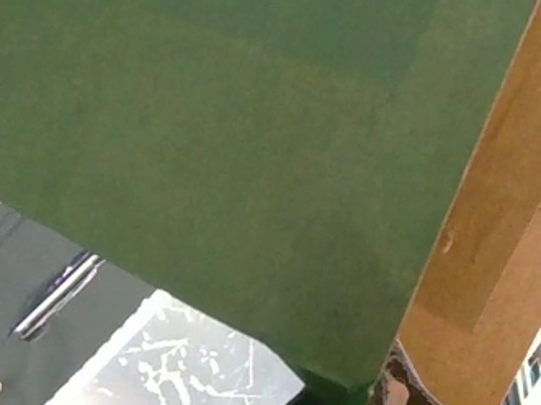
Operator: Can you tell how far pixel 393,309 is from the camera?
[A] 48.7 centimetres [B] 28.3 centimetres [C] 9.6 centimetres [D] 16.5 centimetres
Robot: [C]
Operator: Can you tell how far pixel 334,322 is from the camera?
[A] 18.7 centimetres [B] 10.0 centimetres
Robot: [B]
Operator: Can you tell how far pixel 164,231 is from the camera?
[A] 19.6 centimetres [B] 11.0 centimetres
Robot: [B]
Operator: Can you tell how far pixel 376,239 is from the camera?
[A] 9.7 centimetres [B] 6.5 centimetres
Robot: [A]
Operator: Can you tell how far pixel 368,291 is from the camera?
[A] 3.4 centimetres [B] 5.7 centimetres [C] 2.0 centimetres [D] 9.7 centimetres
Robot: [D]
